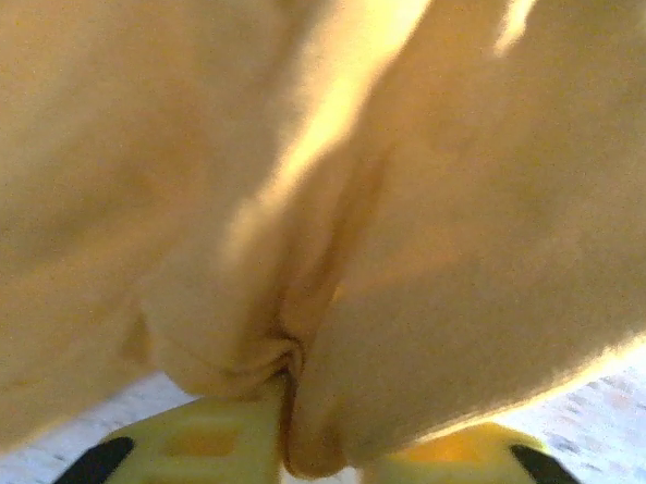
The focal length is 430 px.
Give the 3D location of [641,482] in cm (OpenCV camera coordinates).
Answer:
(7.1, 5.4, 9.5)

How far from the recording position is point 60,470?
94 millimetres

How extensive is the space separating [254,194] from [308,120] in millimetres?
20

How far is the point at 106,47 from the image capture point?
102mm

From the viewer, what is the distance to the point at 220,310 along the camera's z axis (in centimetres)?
8.7

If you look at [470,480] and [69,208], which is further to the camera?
[69,208]

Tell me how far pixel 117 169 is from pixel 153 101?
0.019 m

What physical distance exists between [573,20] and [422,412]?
0.095 meters

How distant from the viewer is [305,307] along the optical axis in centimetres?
9.2

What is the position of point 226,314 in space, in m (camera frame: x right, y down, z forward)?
(-0.020, 0.015, 0.087)

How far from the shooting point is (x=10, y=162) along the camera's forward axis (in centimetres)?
9.7

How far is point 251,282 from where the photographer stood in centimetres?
8.8

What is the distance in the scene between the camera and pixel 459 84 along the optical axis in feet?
0.325

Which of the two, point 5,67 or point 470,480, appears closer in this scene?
point 470,480

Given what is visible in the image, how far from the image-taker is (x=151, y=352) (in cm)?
9.3

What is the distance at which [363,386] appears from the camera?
0.077 meters

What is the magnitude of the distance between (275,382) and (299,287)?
21 millimetres

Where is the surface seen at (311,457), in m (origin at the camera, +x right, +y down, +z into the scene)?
(-0.002, 0.039, 0.077)

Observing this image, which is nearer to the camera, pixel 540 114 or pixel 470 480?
pixel 470 480

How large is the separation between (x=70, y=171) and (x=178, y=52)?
0.038 m

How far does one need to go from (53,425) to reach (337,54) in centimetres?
10.4
